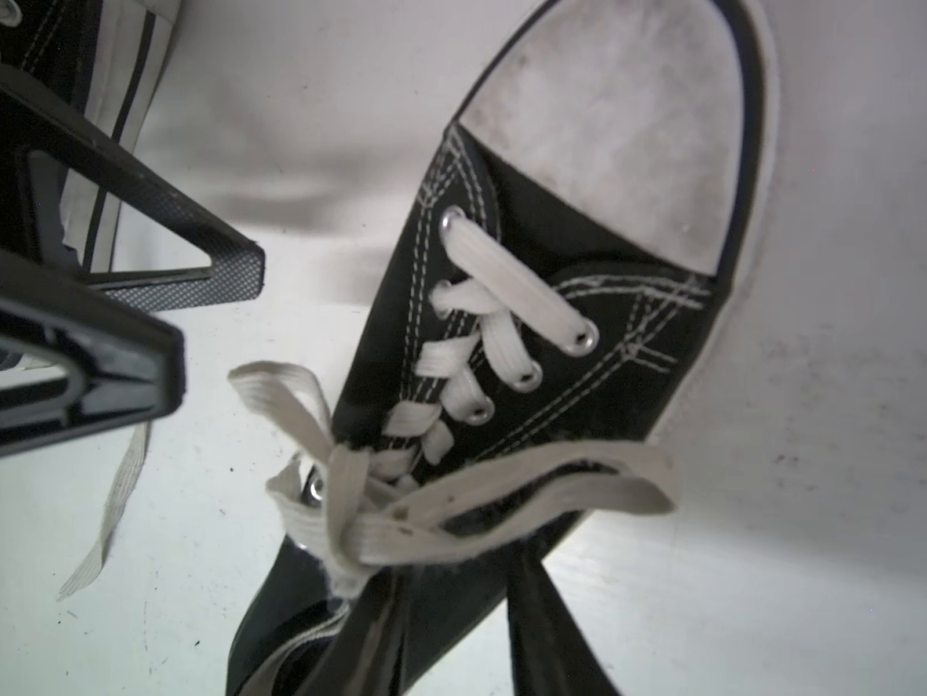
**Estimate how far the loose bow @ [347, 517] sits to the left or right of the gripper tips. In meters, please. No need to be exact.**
left: 0.02

